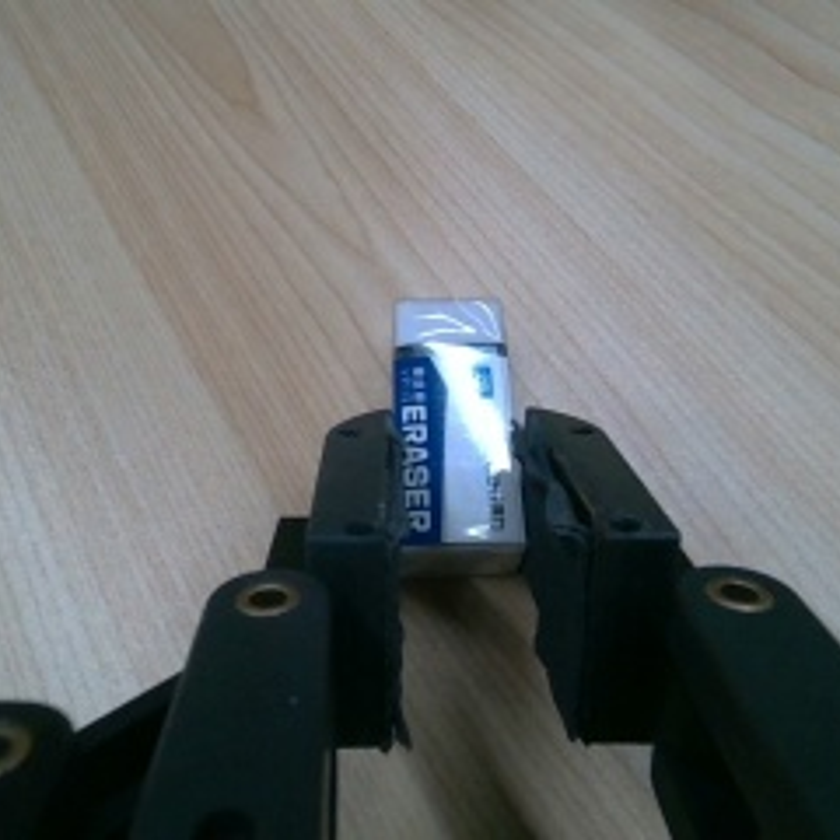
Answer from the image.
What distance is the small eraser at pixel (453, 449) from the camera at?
Approximately 89 mm

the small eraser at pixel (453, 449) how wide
Approximately 14 mm

